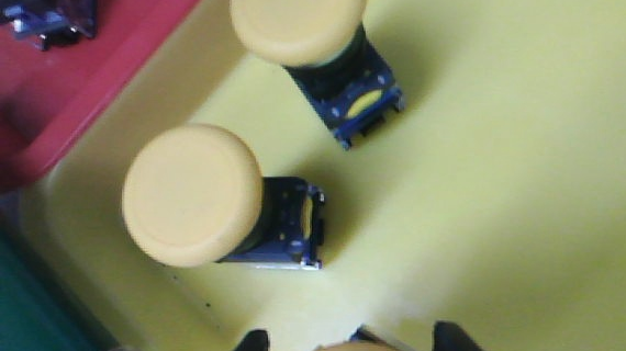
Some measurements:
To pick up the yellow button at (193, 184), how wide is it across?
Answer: 3.7cm
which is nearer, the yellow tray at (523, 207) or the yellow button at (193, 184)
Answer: the yellow button
